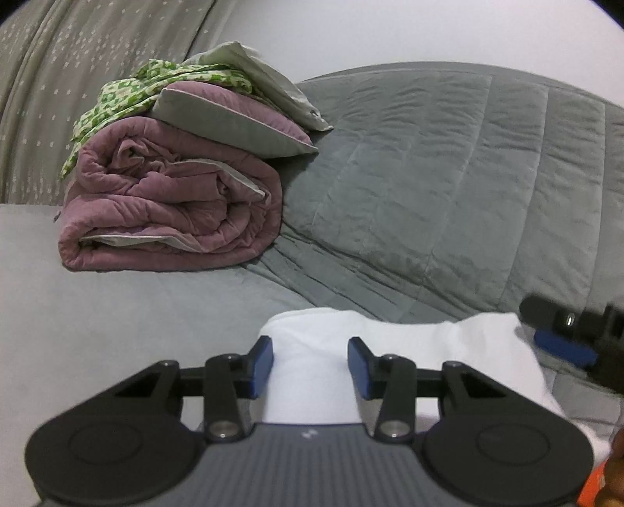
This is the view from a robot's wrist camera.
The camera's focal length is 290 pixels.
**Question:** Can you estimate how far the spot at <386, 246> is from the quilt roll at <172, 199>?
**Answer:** 16.5 inches

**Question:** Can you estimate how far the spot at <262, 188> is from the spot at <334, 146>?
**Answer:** 8.5 inches

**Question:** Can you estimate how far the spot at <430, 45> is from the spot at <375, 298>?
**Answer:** 29.1 inches

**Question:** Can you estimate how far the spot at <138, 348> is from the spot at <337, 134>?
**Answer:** 26.3 inches

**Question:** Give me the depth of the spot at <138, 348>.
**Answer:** 10.8 inches

